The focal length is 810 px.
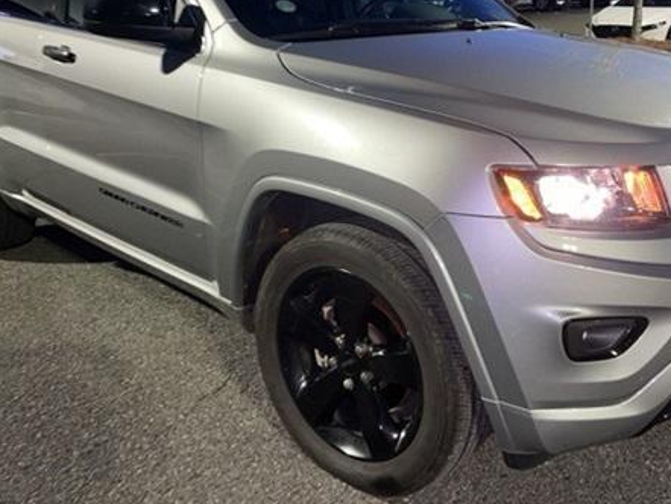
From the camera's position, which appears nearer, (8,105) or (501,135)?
(501,135)

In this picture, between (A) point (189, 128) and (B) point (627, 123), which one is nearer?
(B) point (627, 123)

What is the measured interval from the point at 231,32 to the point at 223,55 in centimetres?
9

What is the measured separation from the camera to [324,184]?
2.39 meters

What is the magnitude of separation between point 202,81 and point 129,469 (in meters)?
1.33

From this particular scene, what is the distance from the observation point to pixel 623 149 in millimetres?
2028

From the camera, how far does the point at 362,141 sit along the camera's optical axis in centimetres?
228

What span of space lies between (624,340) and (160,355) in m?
2.13

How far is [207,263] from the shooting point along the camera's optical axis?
9.76 feet

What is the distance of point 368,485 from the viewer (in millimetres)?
2547

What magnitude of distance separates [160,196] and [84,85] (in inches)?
26.0

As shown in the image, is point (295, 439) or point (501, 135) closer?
point (501, 135)

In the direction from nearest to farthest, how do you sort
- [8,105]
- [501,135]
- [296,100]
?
1. [501,135]
2. [296,100]
3. [8,105]

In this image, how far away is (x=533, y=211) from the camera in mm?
2020

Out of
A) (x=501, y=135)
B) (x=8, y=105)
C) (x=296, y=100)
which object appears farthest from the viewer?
(x=8, y=105)

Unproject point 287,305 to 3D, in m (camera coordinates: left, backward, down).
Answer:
(0.15, -2.65, 0.17)

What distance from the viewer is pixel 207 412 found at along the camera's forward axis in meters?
3.10

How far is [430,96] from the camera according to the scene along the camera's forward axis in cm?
228

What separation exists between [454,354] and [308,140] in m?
0.77

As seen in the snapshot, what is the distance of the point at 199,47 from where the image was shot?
9.32 ft

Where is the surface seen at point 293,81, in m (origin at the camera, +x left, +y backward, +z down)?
(0.13, -2.53, -0.54)

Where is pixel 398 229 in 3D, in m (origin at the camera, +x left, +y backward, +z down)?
(-0.17, -2.21, -0.06)

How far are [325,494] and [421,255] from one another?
2.98ft
